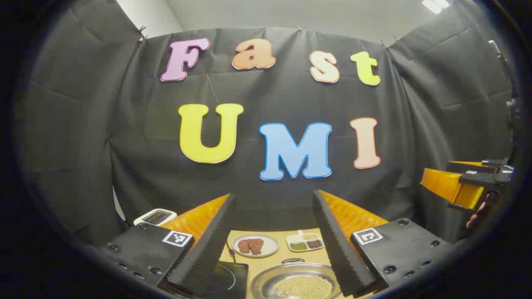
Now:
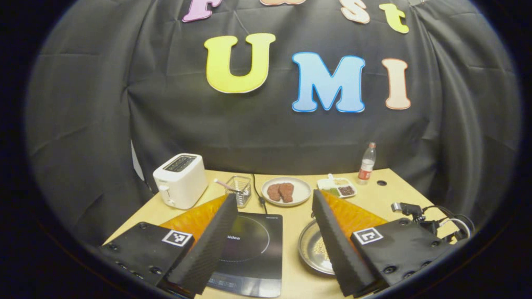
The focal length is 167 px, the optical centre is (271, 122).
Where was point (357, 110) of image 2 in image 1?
[324, 175]
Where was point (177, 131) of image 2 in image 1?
[154, 189]
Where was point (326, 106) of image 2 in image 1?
[293, 174]
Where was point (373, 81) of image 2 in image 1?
[340, 145]
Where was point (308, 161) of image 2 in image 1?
[278, 222]
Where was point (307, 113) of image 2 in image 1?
[274, 181]
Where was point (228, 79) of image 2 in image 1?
[199, 149]
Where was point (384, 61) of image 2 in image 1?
[352, 123]
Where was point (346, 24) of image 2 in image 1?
[314, 86]
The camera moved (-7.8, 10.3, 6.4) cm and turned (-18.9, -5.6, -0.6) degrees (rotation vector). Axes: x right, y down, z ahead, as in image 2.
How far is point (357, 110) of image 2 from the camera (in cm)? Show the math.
Same point in image 1: (324, 175)
Lens distortion: too large to triangulate
Depth by eye ≈ 74.6 cm
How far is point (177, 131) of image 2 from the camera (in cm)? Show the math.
Same point in image 1: (154, 189)
Lens distortion: too large to triangulate
Depth by eye ≈ 80.8 cm
